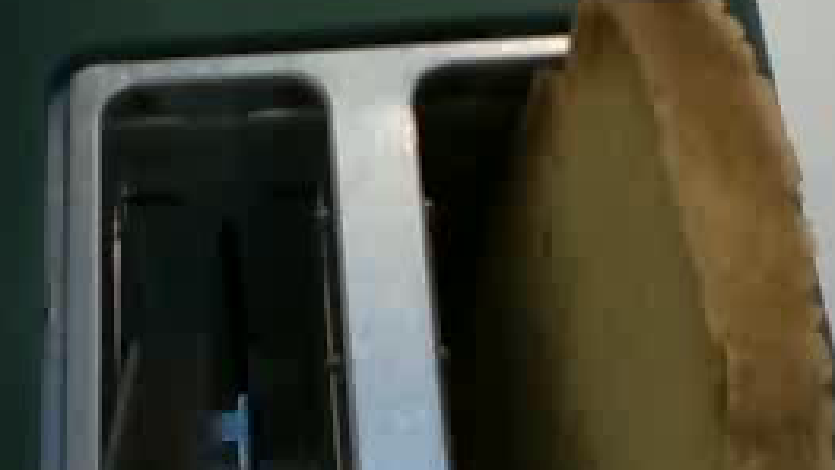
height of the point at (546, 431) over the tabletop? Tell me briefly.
It's 139 mm up.
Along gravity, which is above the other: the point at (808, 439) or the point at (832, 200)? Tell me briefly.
It's the point at (808, 439).
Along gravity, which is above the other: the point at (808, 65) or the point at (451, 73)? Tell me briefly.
The point at (451, 73) is higher.
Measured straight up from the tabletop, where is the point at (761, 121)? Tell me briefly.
Its height is 207 mm.
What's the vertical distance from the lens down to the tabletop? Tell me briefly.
It's 407 mm up.
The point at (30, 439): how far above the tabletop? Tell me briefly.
Its height is 157 mm.
